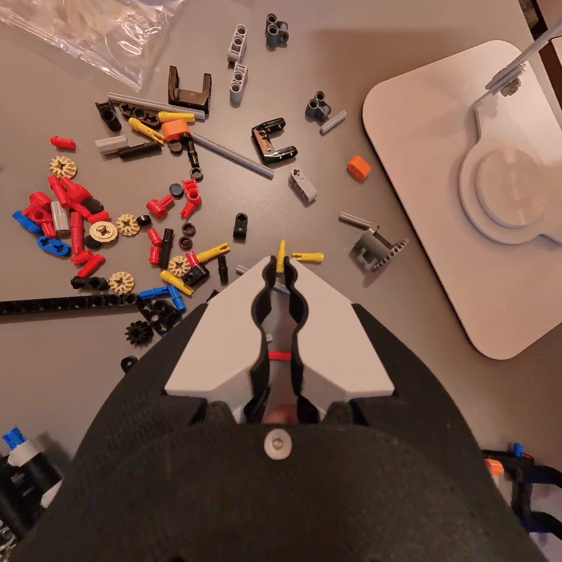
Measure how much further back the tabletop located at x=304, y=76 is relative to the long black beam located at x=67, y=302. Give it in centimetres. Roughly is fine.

4

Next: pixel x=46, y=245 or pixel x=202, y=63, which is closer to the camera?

pixel x=46, y=245

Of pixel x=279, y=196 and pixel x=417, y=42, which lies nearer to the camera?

pixel x=279, y=196

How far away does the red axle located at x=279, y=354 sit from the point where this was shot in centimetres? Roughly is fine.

15

